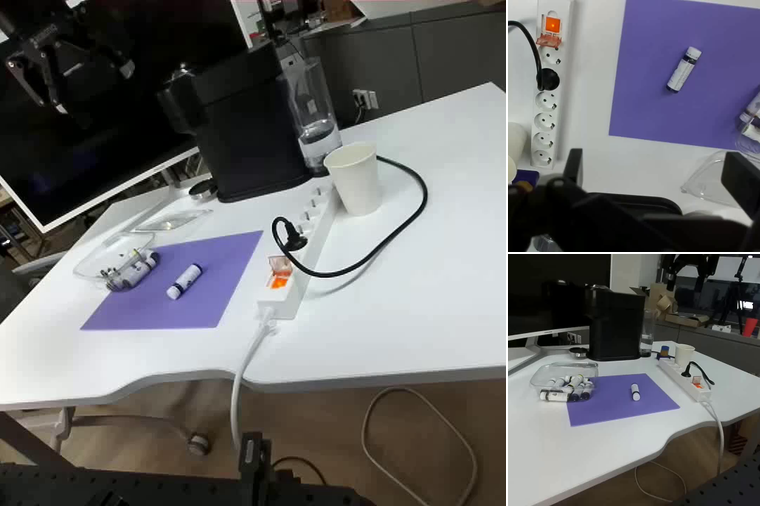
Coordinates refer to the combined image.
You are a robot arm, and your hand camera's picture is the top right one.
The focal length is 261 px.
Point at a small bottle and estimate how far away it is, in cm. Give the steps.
Pixel: (682, 71)
Opposite edges: (671, 90), (696, 48)
Apparent size = √((696 − 671)² + (90 − 48)²) = 49 px
Actual size ≈ 7.7 cm
Depth = focal length × actual size / apparent size = 261 × 7.7 / 49 = 41.0 cm
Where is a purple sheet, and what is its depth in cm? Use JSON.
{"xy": [707, 93], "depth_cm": 47.9}
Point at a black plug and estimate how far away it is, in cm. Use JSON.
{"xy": [550, 79], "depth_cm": 44.2}
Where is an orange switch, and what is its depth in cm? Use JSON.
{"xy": [553, 25], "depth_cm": 40.4}
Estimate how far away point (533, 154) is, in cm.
53.3
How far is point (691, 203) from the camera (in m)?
0.629
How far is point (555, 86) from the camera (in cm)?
45.2
